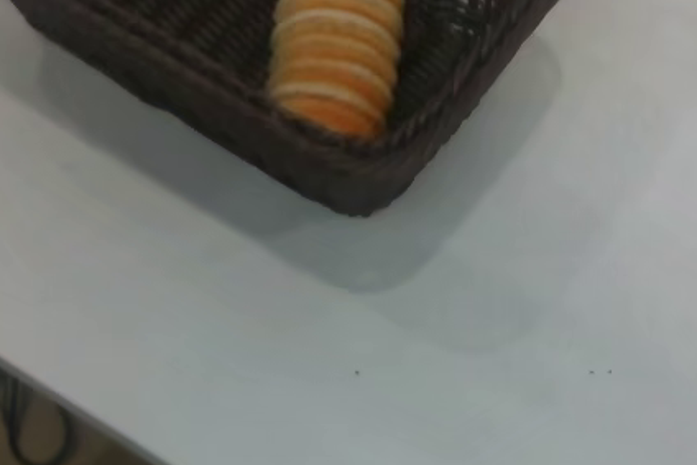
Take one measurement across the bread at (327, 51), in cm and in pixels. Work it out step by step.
True size ≈ 6.3 cm
Opposite edges: (272, 46), (399, 58)
Size in pixels = √((399 - 272)² + (58 - 46)²) = 128 px
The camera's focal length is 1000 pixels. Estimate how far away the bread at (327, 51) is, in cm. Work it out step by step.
Depth = focal length × true size / size in pixels = 1000 × 6.3 / 128 = 49.2 cm
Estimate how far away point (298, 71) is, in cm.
47.0
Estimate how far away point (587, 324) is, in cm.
47.7
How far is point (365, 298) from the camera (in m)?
0.481
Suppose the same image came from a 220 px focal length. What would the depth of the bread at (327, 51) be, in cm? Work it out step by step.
Depth = focal length × true size / size in pixels = 220 × 6.3 / 128 = 10.8 cm
